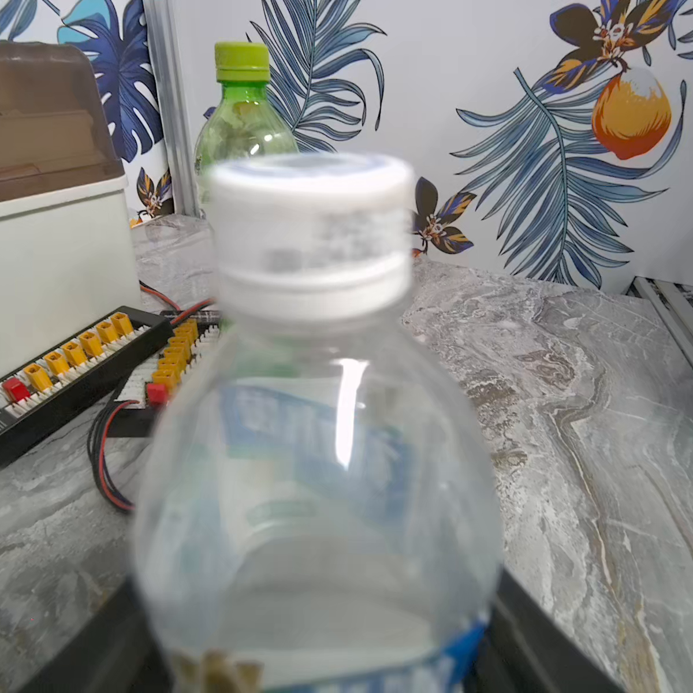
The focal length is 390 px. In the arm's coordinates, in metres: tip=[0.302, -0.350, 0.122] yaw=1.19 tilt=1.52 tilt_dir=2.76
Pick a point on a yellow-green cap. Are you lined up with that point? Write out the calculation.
Yellow-green cap: at (238, 56)
Spot straight below the gripper: below the image
Error right in the image ≈ -0.047 m
Error up in the image ≈ 0.191 m
Image right, in the arm's axes = (cos(yaw), sin(yaw)) = (cos(1.19), sin(1.19)) = (0.372, 0.928)
Image up, in the arm's axes = (-sin(yaw), cos(yaw)) = (-0.928, 0.372)
Move = error right × image right + error up × image up = -0.047 × (0.372, 0.928) + 0.191 × (-0.928, 0.372) = (-0.195, 0.027) m
New position = tip + move = (0.302, -0.350) + (-0.195, 0.027) = (0.107, -0.323) m
Distance to move = √((-0.195)² + 0.027²) = 0.197 m
Lined up (within 0.02 m)? 0.197 ≥ 0.02, so no
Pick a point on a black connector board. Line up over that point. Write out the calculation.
Black connector board: at (0, 429)
Spot straight below the gripper: below the image
Error right in the image ≈ -0.196 m
Error up in the image ≈ 0.120 m
Image right, in the arm's axes = (cos(yaw), sin(yaw)) = (cos(1.19), sin(1.19)) = (0.372, 0.928)
Image up, in the arm's axes = (-sin(yaw), cos(yaw)) = (-0.928, 0.372)
Move = error right × image right + error up × image up = -0.196 × (0.372, 0.928) + 0.120 × (-0.928, 0.372) = (-0.184, -0.137) m
New position = tip + move = (0.302, -0.350) + (-0.184, -0.137) = (0.118, -0.487) m
Distance to move = √((-0.184)² + (-0.137)²) = 0.229 m
Lined up already (within 0.02 m)? 0.229 ≥ 0.02, so no
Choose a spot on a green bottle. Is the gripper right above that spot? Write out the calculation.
Green bottle: at (246, 131)
Spot straight below the gripper: below the image
Error right in the image ≈ -0.045 m
Error up in the image ≈ 0.185 m
Image right, in the arm's axes = (cos(yaw), sin(yaw)) = (cos(1.19), sin(1.19)) = (0.372, 0.928)
Image up, in the arm's axes = (-sin(yaw), cos(yaw)) = (-0.928, 0.372)
Move = error right × image right + error up × image up = -0.045 × (0.372, 0.928) + 0.185 × (-0.928, 0.372) = (-0.188, 0.027) m
New position = tip + move = (0.302, -0.350) + (-0.188, 0.027) = (0.114, -0.323) m
Distance to move = √((-0.188)² + 0.027²) = 0.190 m
Lined up (within 0.02 m)? 0.190 ≥ 0.02, so no
